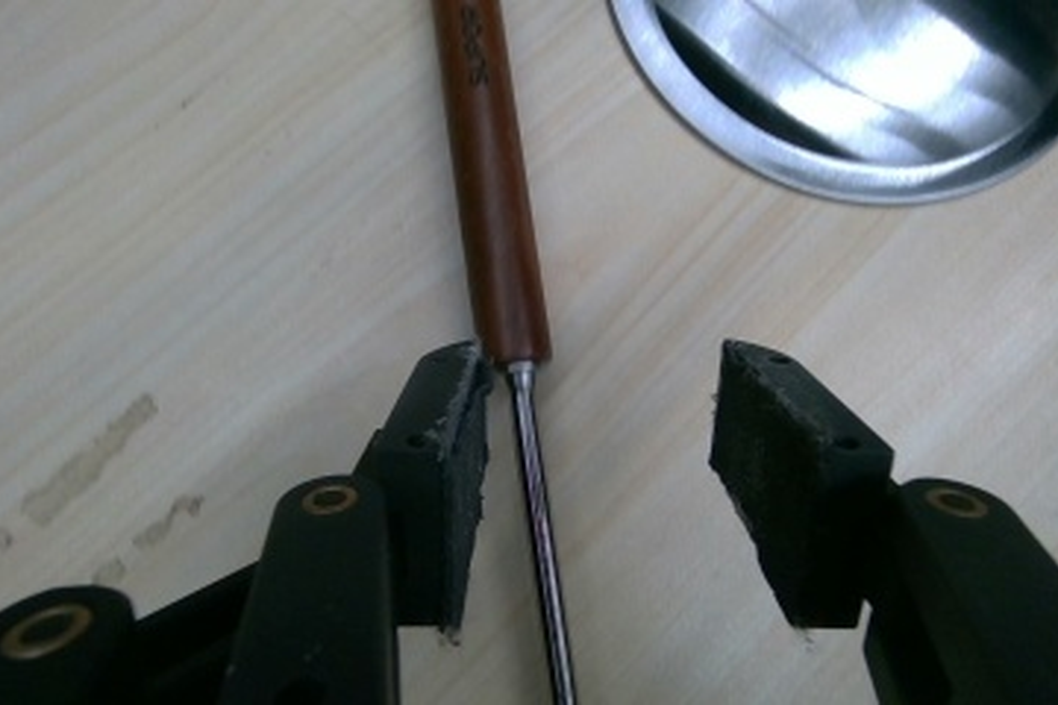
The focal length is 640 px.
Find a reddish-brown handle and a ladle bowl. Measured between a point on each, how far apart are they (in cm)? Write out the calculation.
Reddish-brown handle: at (489, 163), depth: about 15.6 cm
Ladle bowl: at (886, 101), depth: about 17.3 cm
Difference in the image plane: about 10.9 cm
Depth difference = 17.3 - 15.6 = 1.7 cm
Straight-line distance = sqrt(difference in the image plane^2 + depth difference^2) = sqrt(10.9^2 + 1.7^2) = 11.0 cm
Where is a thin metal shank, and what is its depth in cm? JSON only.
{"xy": [521, 368], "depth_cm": 15.0}
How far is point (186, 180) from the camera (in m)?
0.167
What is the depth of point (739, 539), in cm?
15.8
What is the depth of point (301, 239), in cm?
16.5
